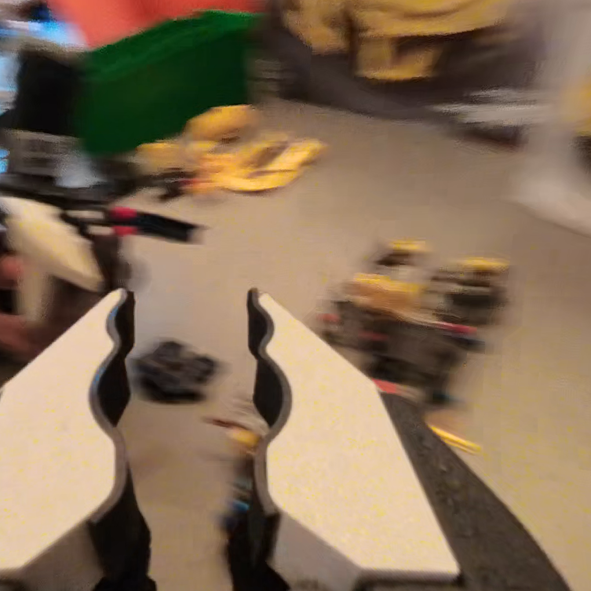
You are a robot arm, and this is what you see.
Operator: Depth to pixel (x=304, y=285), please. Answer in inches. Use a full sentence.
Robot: Seen from the camera, pixel (x=304, y=285) lies at a depth of 14.6 in.
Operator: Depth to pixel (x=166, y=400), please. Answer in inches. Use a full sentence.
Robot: Seen from the camera, pixel (x=166, y=400) lies at a depth of 11.5 in.
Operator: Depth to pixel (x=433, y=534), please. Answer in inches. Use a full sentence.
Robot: Seen from the camera, pixel (x=433, y=534) lies at a depth of 2.7 in.
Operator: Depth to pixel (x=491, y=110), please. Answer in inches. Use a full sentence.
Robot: Seen from the camera, pixel (x=491, y=110) lies at a depth of 19.6 in.
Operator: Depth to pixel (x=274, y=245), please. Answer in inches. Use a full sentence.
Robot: Seen from the camera, pixel (x=274, y=245) lies at a depth of 16.6 in.
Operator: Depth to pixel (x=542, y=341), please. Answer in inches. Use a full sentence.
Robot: Seen from the camera, pixel (x=542, y=341) lies at a depth of 12.0 in.
